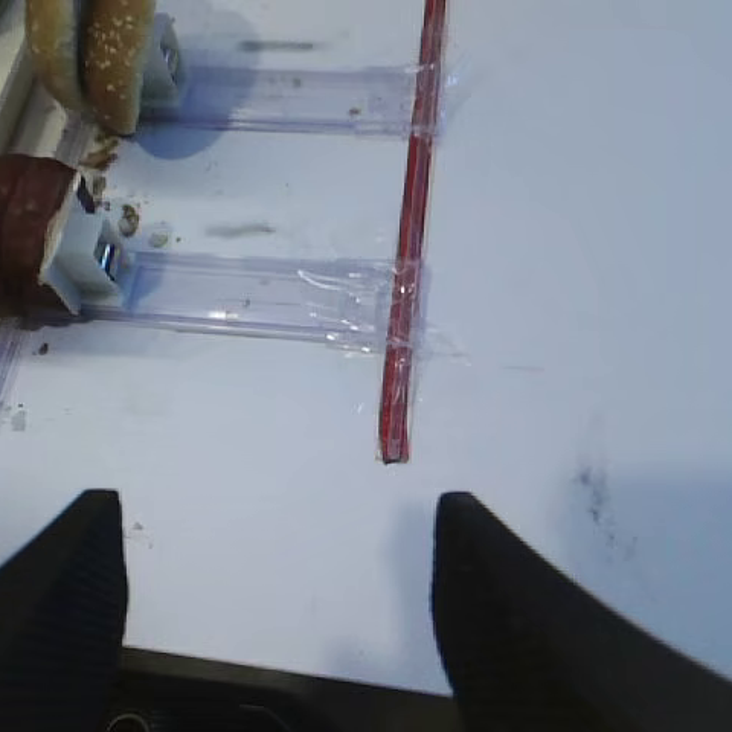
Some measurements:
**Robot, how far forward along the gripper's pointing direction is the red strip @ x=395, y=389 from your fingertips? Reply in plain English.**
The approach depth from the fingertips to the red strip @ x=395, y=389 is about 16.3 centimeters.

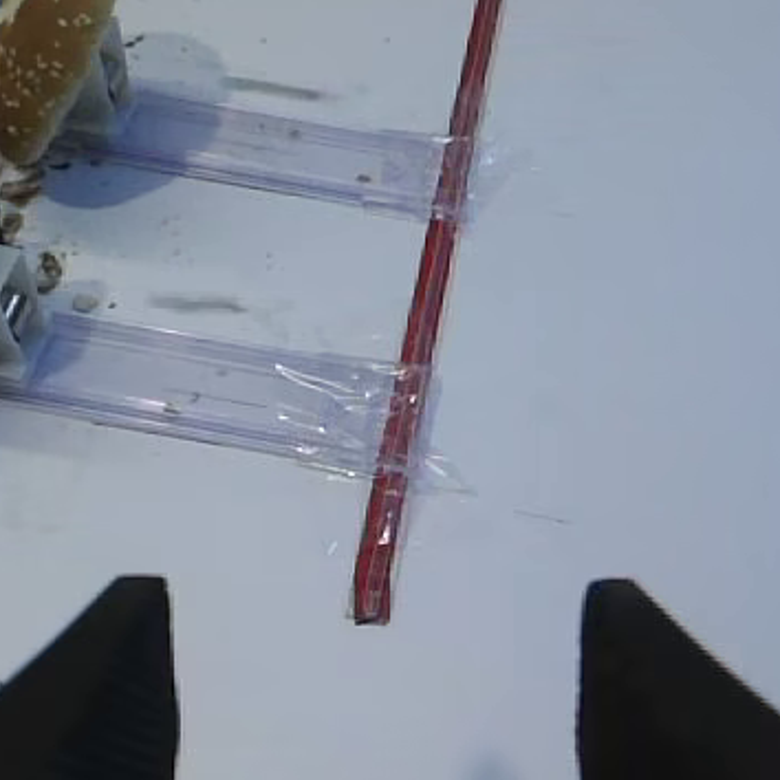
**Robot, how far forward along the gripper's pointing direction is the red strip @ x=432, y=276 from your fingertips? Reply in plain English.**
The approach depth from the fingertips to the red strip @ x=432, y=276 is about 25.8 centimeters.

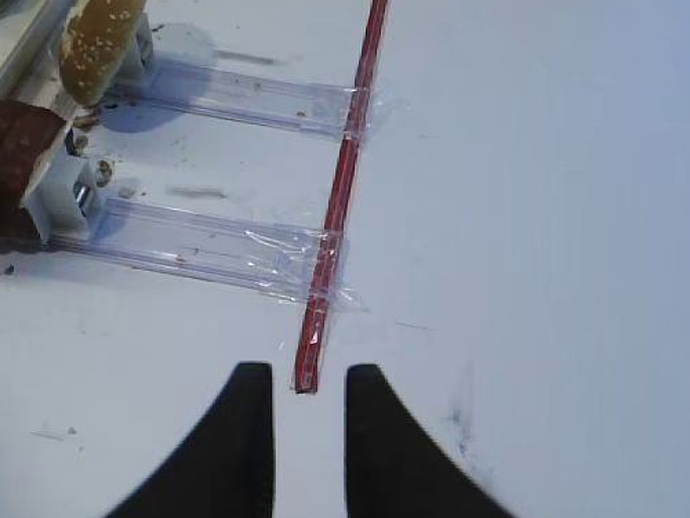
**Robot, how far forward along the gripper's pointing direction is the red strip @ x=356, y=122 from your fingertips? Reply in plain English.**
The approach depth from the fingertips to the red strip @ x=356, y=122 is about 29.2 centimeters.

